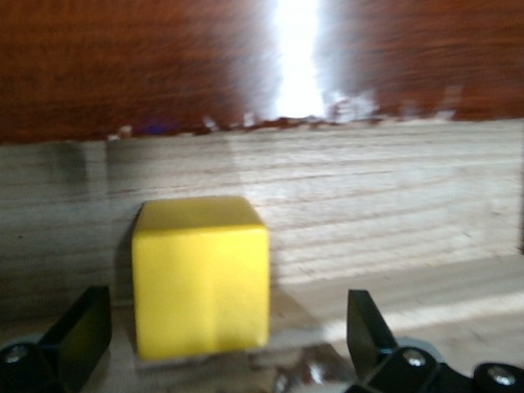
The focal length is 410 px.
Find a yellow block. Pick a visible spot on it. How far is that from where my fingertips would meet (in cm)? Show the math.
Where the fingertips would meet: pixel (232, 299), depth ≈ 16.4 cm
Yellow block: pixel (199, 249), depth ≈ 15.2 cm
Ahead = object depth - fingertip depth = 15.2 - 16.4 = -1.2 cm
Right of the fingertips ≈ -1.2 cm
Down from the fingertips ≈ -2.3 cm
Straight-line distance = √(ahead² + right² + down²) = √((-1.2)² + (-1.2)² + (-2.3)²) = 2.9 cm
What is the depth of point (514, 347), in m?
0.18
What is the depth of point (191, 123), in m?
0.11
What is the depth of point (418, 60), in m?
0.13
